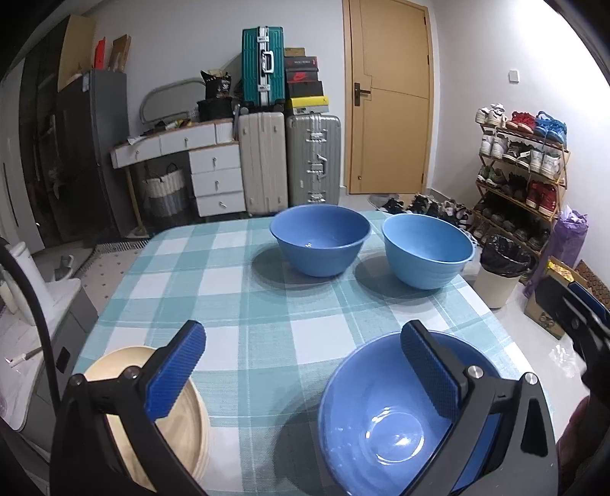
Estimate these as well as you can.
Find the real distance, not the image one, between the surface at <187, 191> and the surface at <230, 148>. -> ~0.50 m
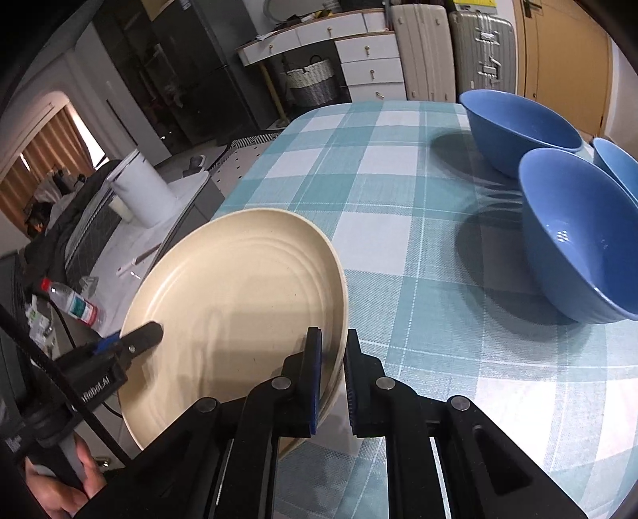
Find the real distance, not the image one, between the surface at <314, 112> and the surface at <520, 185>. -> ~0.48 m
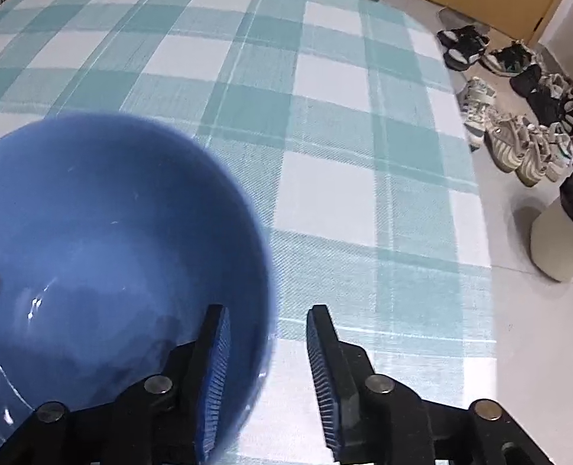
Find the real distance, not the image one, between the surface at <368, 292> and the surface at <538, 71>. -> ~1.74 m
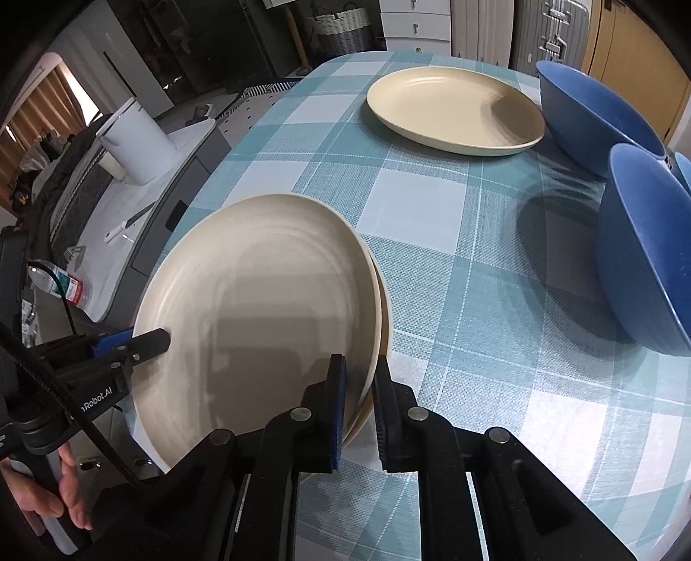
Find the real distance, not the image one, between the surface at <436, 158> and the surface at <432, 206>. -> ~0.06 m
